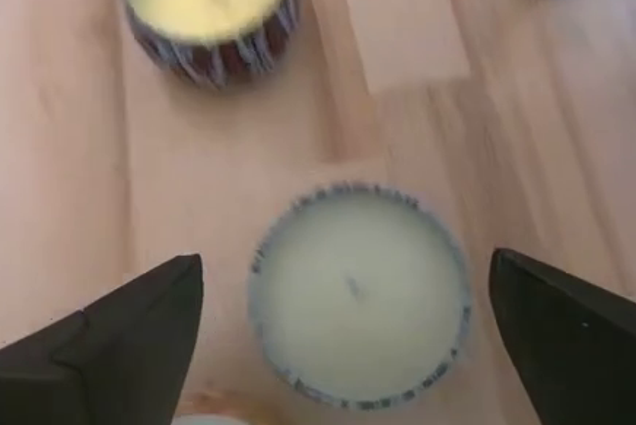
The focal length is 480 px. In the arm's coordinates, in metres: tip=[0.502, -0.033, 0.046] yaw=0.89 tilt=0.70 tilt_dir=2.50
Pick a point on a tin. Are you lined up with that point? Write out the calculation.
Tin: pixel (356, 292)
Going straight down, the gripper lands at: (345, 284)
Offset right in the image ≈ 0.003 m
Offset up in the image ≈ -0.002 m
Image right, in the arm's axes = (cos(yaw), sin(yaw)) = (cos(0.89), sin(0.89)) = (0.629, 0.777)
Image up, in the arm's axes = (-sin(yaw), cos(yaw)) = (-0.777, 0.629)
Move = offset right × image right + offset up × image up = 0.003 × (0.629, 0.777) + (-0.002) × (-0.777, 0.629) = (0.003, 0.001) m
Target = tip + move = (0.502, -0.033) + (0.003, 0.001) = (0.505, -0.032) m
Distance to move = √(0.003² + 0.001²) = 0.003 m
Lined up (within 0.02 m)? 0.003 < 0.02, so yes
